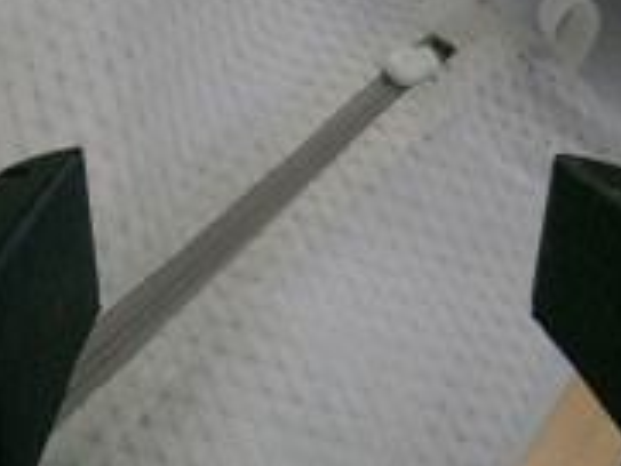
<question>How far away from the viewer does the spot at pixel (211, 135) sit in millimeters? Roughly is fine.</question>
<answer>About 190 millimetres</answer>
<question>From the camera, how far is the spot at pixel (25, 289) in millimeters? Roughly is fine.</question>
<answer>About 83 millimetres</answer>
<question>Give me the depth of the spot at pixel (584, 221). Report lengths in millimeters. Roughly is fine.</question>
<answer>About 103 millimetres</answer>
